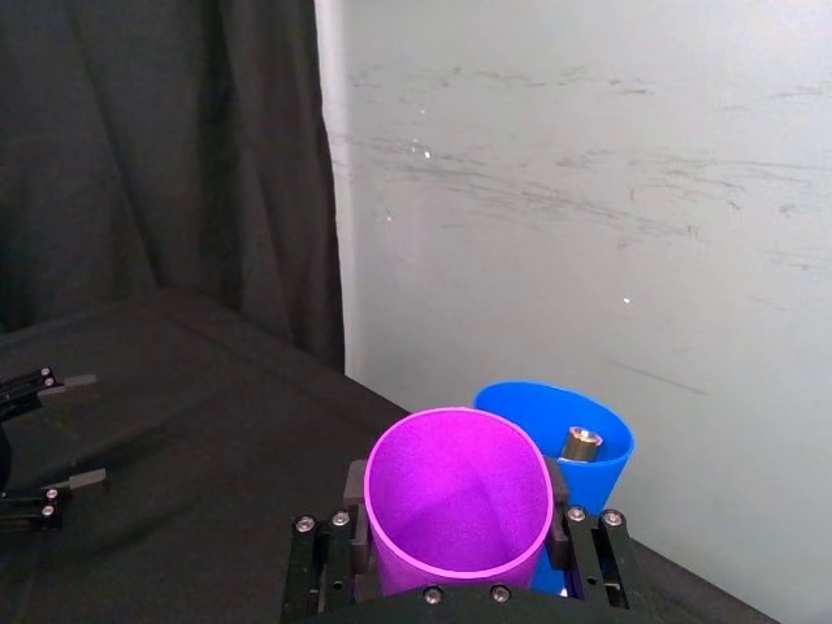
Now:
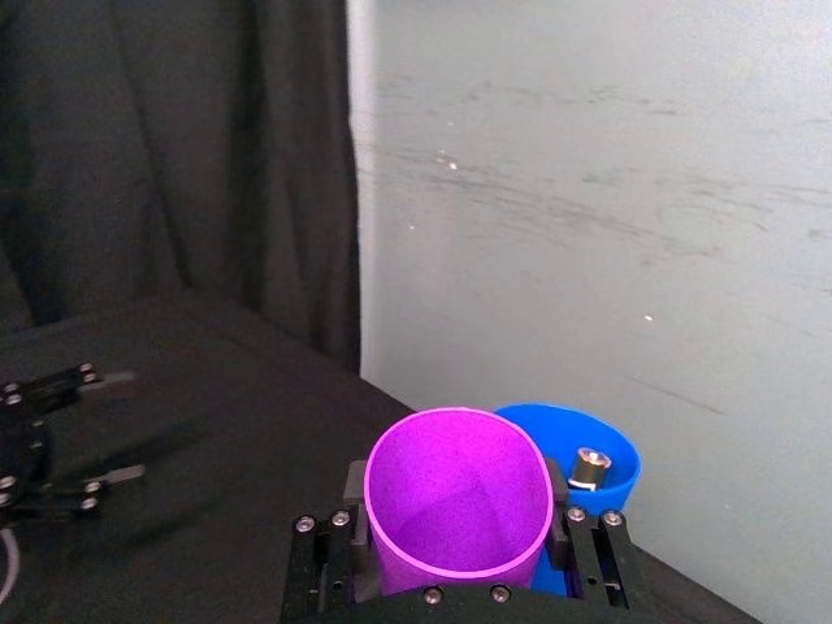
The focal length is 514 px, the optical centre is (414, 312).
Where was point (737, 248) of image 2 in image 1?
[711, 227]
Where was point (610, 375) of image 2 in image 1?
[591, 359]
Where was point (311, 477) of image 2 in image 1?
[287, 474]
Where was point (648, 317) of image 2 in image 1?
[626, 300]
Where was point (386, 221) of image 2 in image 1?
[364, 213]
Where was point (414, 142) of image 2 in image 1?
[387, 131]
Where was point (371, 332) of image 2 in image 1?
[354, 325]
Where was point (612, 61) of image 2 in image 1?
[581, 42]
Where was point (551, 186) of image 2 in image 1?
[526, 171]
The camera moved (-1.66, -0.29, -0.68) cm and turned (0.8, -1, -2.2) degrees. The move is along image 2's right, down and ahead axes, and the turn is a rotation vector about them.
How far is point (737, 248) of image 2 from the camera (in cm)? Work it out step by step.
Same point in image 1: (711, 227)
Lens distortion: small
Without the rotation = (711, 227) rotated by (-0.8, 1, 2.2) degrees = (725, 245)
Parallax in x = 725 - 737 = -12 px
Pixels from centre = 725 - 414 = 311 px
Depth = (focal length · move right - pixels from centre · move ahead) / parallax = (514 · (-1.66) - 311 · (-0.68)) / (-12) = (-853.24 - (-211.48)) / (-12) = -641.76 / (-12) = 53.5 cm
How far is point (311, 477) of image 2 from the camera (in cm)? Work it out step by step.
Same point in image 1: (287, 474)
Lens distortion: small
Without the rotation = (287, 474) rotated by (-0.8, 1, 2.2) degrees = (290, 476)
Parallax in x = 290 - 311 = -21 px
Pixels from centre = 290 - 414 = -124 px
Depth = (focal length · move right - pixels from centre · move ahead) / parallax = (514 · (-1.66) - (-124) · (-0.68)) / (-21) = (-853.24 - 84.32) / (-21) = -937.56 / (-21) = 44.6 cm
